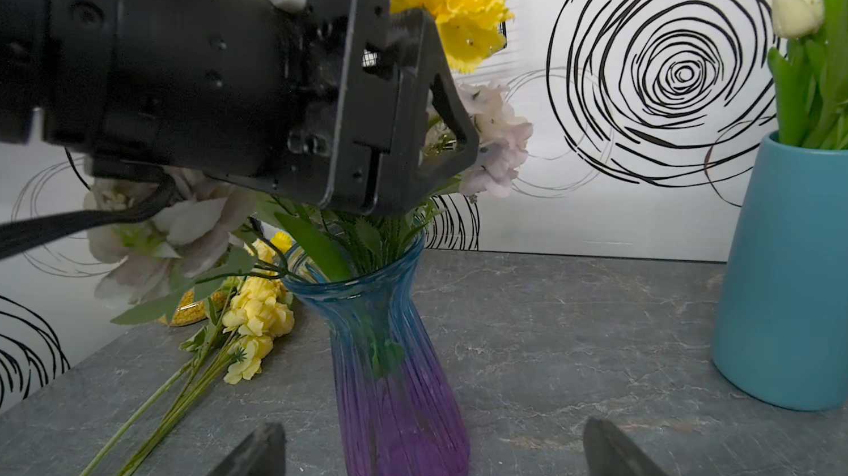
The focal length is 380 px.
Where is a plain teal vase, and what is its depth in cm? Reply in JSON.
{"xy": [800, 279], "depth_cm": 28.9}
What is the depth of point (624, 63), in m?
0.52
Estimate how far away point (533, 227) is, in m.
0.67
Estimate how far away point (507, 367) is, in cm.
43.5
